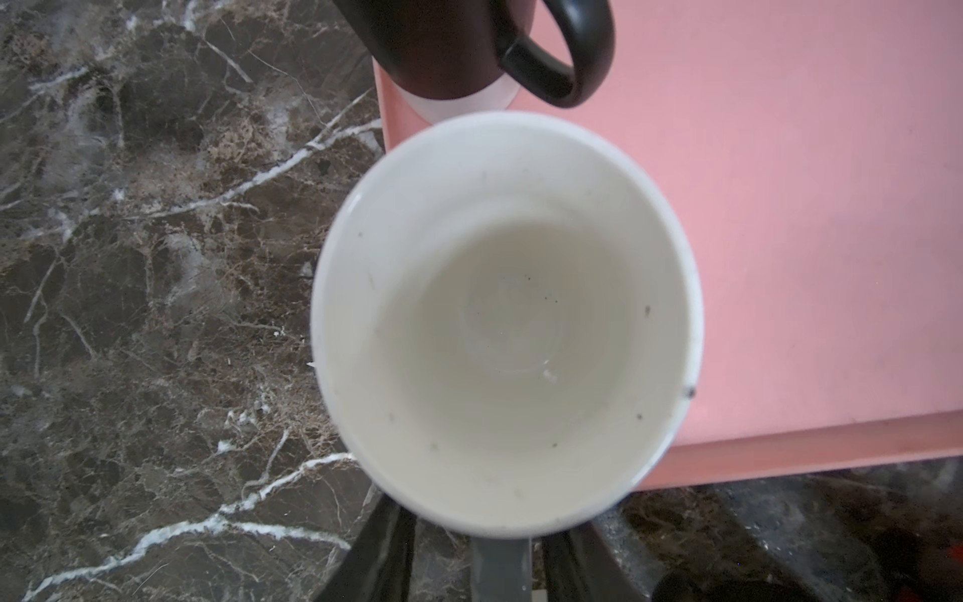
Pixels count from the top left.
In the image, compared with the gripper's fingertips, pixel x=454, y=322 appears higher.
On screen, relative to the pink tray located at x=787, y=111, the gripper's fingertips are lower.
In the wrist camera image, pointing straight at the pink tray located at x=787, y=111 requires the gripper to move up.
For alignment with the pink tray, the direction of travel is right.
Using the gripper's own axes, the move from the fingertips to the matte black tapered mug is 1 centimetre left, 11 centimetres up and 8 centimetres forward.
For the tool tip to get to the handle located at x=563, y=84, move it 3 centimetres right, 10 centimetres up and 8 centimetres forward.
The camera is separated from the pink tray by 16 centimetres.
